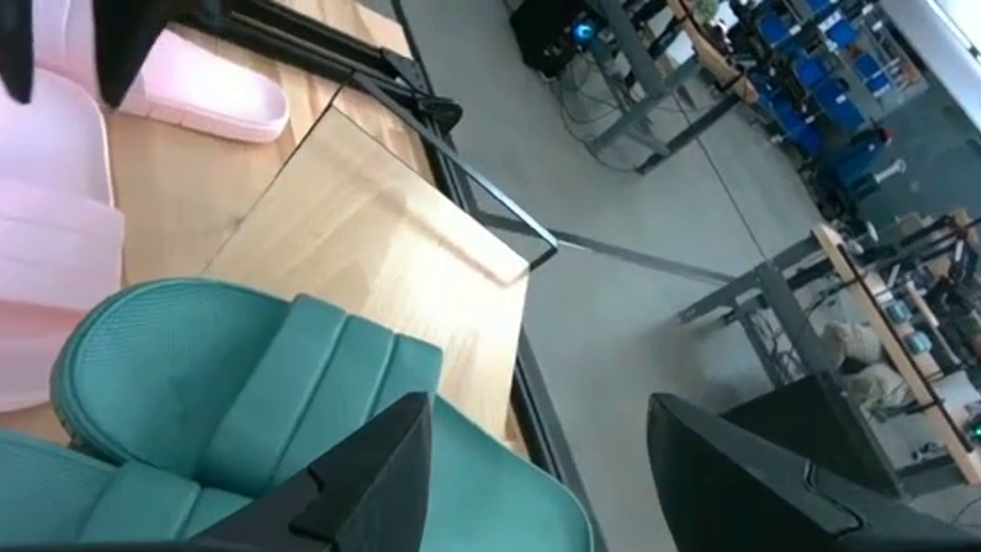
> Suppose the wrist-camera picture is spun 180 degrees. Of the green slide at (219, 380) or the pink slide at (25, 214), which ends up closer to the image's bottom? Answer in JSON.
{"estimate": "the pink slide"}
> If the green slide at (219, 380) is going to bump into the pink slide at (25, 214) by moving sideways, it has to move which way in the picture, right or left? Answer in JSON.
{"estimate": "left"}
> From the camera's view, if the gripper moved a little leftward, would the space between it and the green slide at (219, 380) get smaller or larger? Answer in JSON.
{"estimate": "smaller"}
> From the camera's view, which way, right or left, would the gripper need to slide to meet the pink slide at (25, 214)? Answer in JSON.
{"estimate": "left"}
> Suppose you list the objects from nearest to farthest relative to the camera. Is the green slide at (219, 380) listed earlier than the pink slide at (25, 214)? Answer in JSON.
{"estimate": "yes"}
